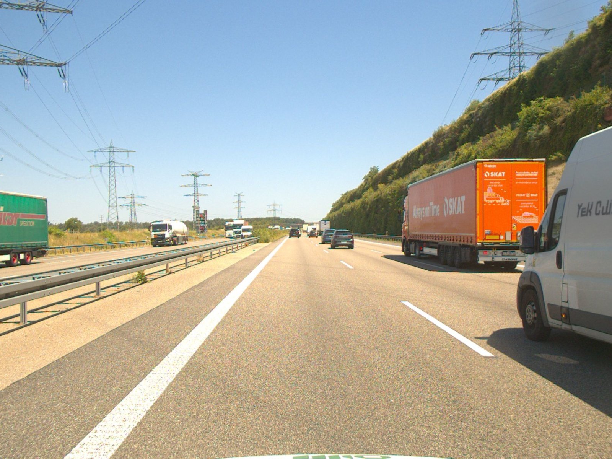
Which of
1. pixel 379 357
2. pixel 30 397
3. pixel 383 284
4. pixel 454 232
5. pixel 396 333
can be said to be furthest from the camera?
pixel 454 232

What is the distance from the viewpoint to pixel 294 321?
10.5m

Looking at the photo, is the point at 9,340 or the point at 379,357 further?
the point at 9,340

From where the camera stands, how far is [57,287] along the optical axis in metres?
10.8

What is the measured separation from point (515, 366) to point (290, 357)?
8.50 feet

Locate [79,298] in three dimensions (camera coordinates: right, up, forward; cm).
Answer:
(-523, -152, 1429)

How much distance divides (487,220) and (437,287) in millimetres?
5715

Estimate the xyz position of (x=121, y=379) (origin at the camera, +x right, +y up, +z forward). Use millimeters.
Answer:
(-1886, -1464, 6339)

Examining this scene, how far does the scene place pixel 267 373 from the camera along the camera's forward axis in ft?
21.8

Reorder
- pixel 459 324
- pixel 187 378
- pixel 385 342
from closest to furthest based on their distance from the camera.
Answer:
pixel 187 378 < pixel 385 342 < pixel 459 324

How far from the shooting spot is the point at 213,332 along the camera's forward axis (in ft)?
30.4

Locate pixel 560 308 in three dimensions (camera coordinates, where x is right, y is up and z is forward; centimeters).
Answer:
(327, -97, 793)

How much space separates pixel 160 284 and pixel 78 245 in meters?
50.1

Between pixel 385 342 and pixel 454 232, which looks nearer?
pixel 385 342

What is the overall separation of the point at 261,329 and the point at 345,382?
3.52 metres

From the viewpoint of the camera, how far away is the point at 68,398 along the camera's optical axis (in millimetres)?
5610

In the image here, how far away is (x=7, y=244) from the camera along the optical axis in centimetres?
3419

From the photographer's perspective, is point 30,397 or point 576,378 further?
point 576,378

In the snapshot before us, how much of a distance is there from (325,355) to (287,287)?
9129 mm

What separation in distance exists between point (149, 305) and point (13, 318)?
2487 millimetres

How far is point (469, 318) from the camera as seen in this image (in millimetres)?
10830

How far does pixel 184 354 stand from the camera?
759 centimetres

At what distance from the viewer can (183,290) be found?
50.7 ft
